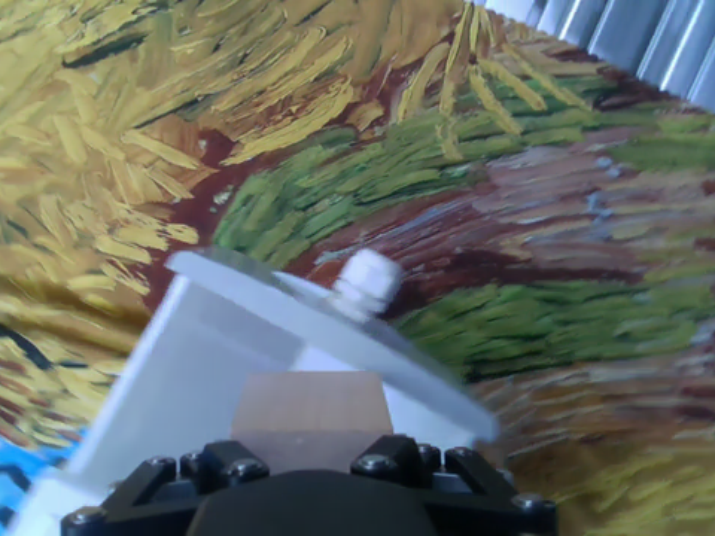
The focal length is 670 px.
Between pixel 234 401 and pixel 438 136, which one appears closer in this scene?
pixel 234 401

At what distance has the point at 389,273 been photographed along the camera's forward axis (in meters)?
0.320

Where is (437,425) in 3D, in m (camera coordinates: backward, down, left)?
(-0.309, 0.071, -0.036)

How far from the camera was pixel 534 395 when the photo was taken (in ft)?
1.627

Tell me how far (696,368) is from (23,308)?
486 millimetres

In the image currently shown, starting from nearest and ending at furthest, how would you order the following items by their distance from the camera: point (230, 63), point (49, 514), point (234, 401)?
point (49, 514)
point (234, 401)
point (230, 63)

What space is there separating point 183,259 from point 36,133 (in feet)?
0.803

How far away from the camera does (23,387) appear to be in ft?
1.568

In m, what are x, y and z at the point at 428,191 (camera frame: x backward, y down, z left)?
(-0.482, -0.055, -0.050)

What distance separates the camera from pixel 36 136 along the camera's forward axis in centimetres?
46.6

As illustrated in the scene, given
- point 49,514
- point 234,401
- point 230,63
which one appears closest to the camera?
point 49,514

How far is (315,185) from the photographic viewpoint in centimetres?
47.8

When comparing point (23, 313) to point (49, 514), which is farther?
point (23, 313)

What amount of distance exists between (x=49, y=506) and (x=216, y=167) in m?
0.256

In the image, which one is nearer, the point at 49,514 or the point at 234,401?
the point at 49,514

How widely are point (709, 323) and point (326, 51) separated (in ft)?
1.096

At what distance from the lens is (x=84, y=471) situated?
30.8cm

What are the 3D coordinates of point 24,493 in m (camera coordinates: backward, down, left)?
(-0.484, 0.165, 0.243)

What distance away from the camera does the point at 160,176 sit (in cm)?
47.2

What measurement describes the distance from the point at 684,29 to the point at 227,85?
32.2 cm

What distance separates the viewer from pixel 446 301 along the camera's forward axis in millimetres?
488

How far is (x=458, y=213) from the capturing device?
48.4 cm
